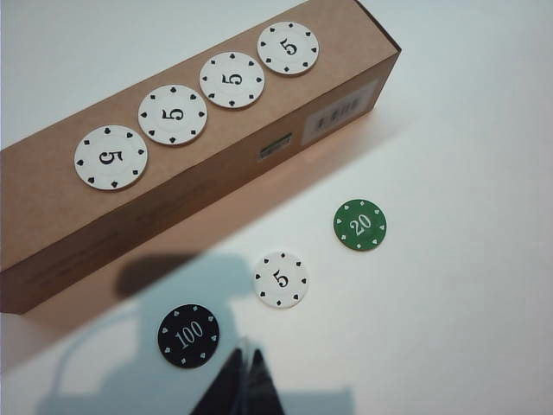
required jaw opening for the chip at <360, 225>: 4.0 centimeters
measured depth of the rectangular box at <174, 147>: 22.3 centimeters
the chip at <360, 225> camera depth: 28.7 centimeters
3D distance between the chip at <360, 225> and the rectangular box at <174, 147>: 14.3 centimeters
